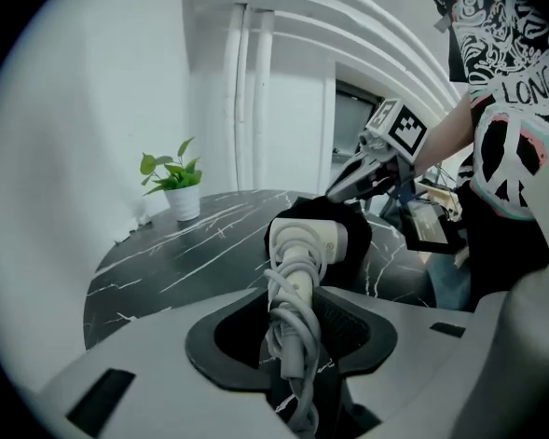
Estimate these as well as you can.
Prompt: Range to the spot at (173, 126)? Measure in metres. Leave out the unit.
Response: 0.595

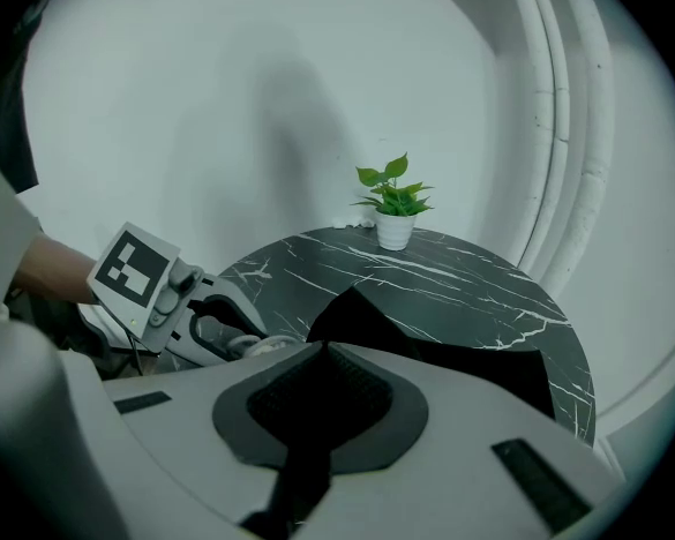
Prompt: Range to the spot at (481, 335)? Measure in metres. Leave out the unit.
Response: 0.221

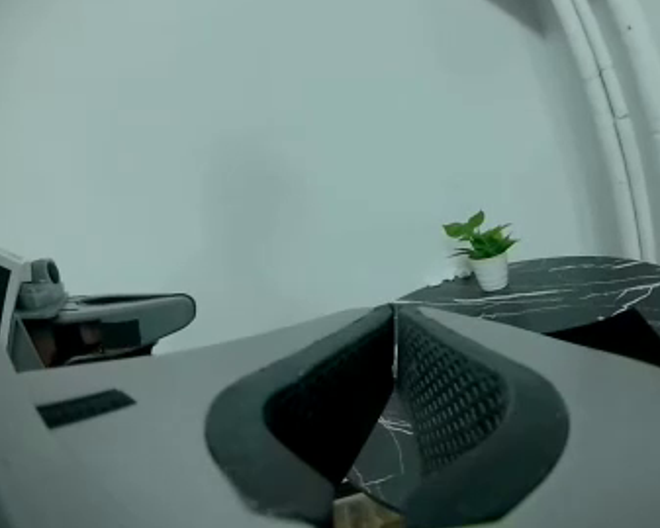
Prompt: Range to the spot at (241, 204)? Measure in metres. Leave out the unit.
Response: 0.859

